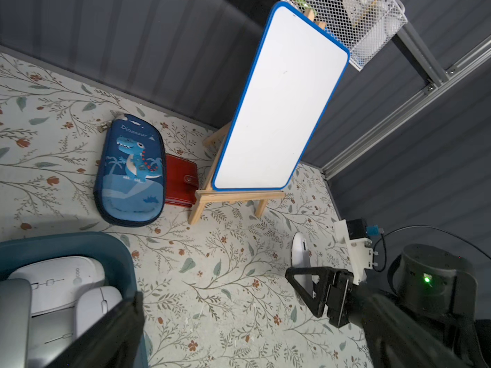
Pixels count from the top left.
[request] If the storage box at pixel (24, 248) were pushed directly toward the centre of the photo, which way would it move in the image, right or left?
[reply] right
[request] If the image were mirrored left to right before planning, on which side, right or left, would the storage box at pixel (24, 248) appear?
[reply] right
